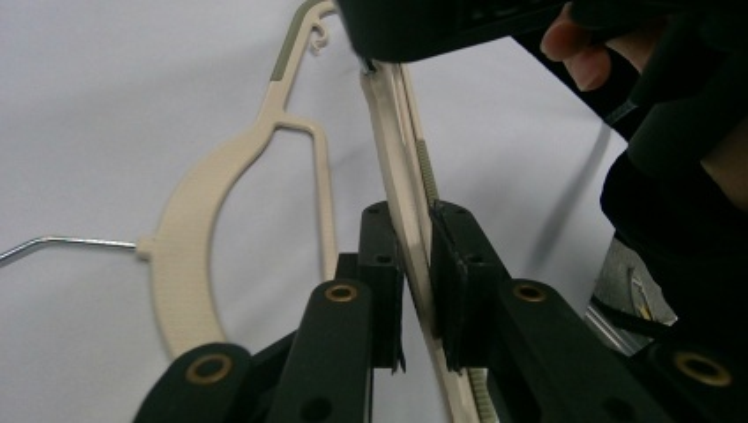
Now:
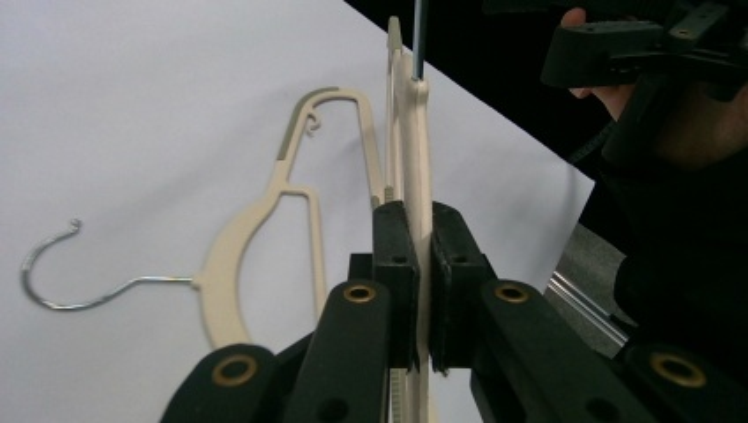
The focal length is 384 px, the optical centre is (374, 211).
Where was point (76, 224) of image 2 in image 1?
out of view
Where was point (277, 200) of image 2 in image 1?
[271, 134]
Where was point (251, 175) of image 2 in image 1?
[234, 96]
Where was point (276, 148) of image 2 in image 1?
[270, 65]
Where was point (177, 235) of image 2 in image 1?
[120, 171]
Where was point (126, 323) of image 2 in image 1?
[24, 305]
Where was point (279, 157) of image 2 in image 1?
[274, 77]
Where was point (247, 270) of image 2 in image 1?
[225, 230]
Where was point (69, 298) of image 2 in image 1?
out of view
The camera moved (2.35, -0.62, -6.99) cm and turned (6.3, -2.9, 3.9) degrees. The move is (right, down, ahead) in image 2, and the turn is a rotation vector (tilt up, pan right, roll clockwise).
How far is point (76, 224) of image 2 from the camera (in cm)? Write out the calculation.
Same point in image 1: out of view, so can't triangulate
Depth ~ 20.9 cm
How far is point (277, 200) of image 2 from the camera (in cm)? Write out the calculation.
Same point in image 1: (271, 134)
Lens distortion: small
Corrected for the turn = (271, 134) rotated by (-6.3, 2.9, -3.9) degrees = (289, 184)
Parallax in y = 184 - 200 = -16 px
Pixels from centre = 184 - 211 = -27 px
Depth = (focal length * move down - pixels from centre * move ahead) / parallax = (384 * (-0.62) - (-27) * (-6.99)) / (-16) = (-238.08 - 188.73) / (-16) = -426.81 / (-16) = 26.7 cm
